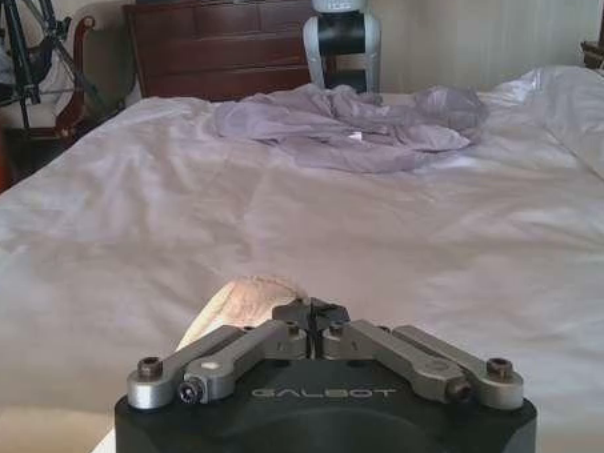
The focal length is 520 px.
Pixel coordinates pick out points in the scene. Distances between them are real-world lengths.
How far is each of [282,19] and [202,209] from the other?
227.3 centimetres

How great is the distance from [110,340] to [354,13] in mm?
1538

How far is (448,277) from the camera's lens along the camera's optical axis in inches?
23.45

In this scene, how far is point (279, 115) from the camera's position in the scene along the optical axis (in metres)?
1.11

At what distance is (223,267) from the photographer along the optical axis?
0.65 m

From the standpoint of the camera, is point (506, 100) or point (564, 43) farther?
point (564, 43)

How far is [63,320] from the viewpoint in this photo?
0.56 meters

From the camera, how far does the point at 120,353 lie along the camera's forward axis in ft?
1.70

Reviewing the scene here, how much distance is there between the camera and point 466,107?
1188 mm

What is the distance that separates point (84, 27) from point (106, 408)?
102.35 inches

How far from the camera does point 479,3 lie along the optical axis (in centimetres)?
309.2

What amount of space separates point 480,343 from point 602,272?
18.5 cm

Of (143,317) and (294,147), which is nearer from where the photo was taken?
(143,317)

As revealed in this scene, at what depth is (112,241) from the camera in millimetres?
724

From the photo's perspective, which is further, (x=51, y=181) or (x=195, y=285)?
(x=51, y=181)

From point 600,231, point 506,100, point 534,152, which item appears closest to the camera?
point 600,231

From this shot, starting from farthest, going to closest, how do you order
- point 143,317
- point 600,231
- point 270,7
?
point 270,7 → point 600,231 → point 143,317

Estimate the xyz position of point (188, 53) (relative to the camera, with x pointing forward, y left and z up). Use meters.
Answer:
(2.889, 0.644, 0.982)

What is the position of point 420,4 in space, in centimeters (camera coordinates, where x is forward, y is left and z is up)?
(312.5, -72.2, 135.4)

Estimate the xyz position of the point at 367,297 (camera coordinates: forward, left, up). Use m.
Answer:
(0.577, -0.070, -0.077)

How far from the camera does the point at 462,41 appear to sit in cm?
320.0

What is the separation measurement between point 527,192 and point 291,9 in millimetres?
2336

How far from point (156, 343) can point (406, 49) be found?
3.09 metres
